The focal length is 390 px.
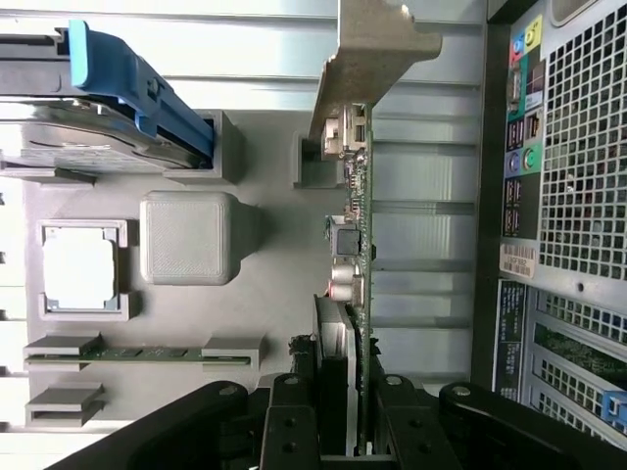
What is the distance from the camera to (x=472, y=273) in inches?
10.03

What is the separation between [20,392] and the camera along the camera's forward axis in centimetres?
26.8

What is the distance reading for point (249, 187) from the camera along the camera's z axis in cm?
25.4

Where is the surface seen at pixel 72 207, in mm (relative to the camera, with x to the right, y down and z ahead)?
(-157, -22, 251)

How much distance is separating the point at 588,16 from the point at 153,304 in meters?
0.285

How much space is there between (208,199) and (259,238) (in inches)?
5.55

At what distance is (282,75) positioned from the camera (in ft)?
0.834

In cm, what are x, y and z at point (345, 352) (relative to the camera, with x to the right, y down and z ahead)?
(1.0, 3.5, 12.0)

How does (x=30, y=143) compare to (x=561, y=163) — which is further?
(x=561, y=163)

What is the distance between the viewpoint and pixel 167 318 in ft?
0.845

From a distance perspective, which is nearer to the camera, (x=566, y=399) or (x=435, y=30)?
(x=566, y=399)

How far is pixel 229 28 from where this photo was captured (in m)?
0.252

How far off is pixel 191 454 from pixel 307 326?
0.173 m

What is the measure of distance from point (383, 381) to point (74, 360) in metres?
0.204

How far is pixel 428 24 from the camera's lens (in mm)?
252

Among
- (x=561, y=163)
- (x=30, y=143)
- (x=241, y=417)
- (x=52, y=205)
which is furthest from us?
(x=52, y=205)

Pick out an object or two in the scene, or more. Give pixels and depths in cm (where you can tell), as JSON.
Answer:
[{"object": "gpu", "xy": [357, 245], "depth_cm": 12.9}, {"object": "square raised block", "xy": [188, 237], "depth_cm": 11.5}, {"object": "memory stick", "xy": [136, 353], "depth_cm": 24.0}, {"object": "pale metal bracket", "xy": [376, 58]}, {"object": "processor chip", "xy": [80, 270], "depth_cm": 23.9}]

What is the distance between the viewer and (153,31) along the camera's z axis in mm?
253
